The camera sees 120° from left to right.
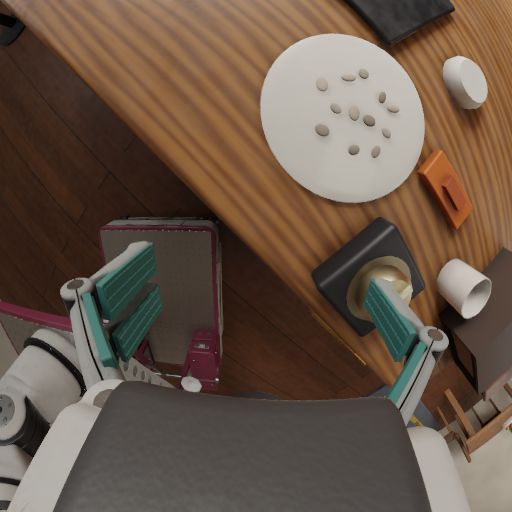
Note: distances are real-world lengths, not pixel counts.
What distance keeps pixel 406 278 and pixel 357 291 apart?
75 millimetres

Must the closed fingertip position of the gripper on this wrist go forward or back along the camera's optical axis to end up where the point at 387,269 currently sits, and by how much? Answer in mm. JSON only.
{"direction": "forward", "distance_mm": 175}

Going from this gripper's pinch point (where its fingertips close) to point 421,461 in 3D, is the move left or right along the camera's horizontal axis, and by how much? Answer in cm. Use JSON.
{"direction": "right", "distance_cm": 2.6}

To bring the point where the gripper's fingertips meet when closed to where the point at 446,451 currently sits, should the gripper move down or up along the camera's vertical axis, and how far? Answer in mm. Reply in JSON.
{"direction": "down", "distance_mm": 21}

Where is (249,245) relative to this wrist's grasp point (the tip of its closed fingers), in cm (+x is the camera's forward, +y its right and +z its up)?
(24.0, -1.3, 3.3)

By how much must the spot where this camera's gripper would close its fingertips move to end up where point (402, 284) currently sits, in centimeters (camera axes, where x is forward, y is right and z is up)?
(16.1, 19.8, -2.2)

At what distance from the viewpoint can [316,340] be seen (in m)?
1.467

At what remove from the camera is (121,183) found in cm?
105.2

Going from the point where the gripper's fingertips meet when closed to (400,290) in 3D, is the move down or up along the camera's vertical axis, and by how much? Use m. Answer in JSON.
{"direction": "down", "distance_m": 0.031}

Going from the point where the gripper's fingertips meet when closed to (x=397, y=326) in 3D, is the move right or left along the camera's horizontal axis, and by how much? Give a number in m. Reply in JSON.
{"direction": "right", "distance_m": 0.059}

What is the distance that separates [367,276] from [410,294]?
0.073 meters

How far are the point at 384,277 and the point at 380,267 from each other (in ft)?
0.080

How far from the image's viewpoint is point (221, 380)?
161.4 cm

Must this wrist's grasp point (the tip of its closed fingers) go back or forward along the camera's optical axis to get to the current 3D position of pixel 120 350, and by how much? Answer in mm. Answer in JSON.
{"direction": "back", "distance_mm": 36}

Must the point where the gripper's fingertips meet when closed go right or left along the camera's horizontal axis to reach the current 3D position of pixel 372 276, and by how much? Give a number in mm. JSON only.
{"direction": "right", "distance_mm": 157}

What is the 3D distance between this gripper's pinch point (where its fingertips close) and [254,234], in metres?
0.232

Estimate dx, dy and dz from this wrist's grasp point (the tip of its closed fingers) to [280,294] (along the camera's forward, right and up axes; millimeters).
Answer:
(1186, 130, -193)

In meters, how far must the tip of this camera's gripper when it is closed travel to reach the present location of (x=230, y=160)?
0.238

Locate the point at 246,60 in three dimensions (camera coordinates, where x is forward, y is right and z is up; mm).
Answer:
(257, -13, 264)

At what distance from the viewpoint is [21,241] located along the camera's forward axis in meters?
1.144
